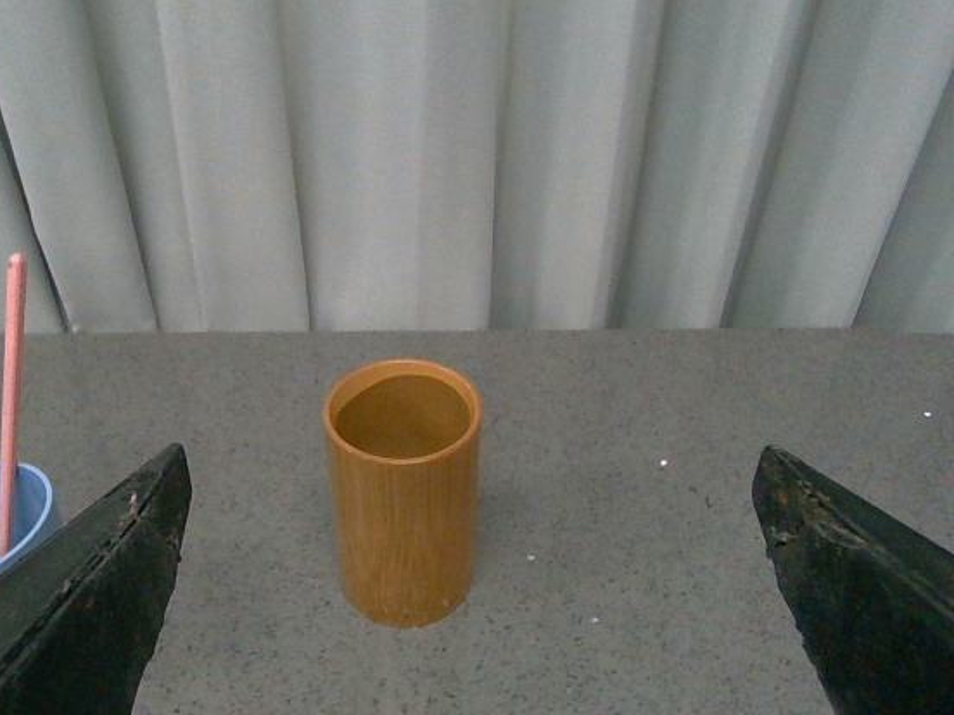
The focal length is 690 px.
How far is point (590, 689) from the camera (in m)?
0.353
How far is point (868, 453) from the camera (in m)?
0.501
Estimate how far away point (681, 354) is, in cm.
60.9
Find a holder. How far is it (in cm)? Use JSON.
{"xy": [401, 491], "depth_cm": 32.8}
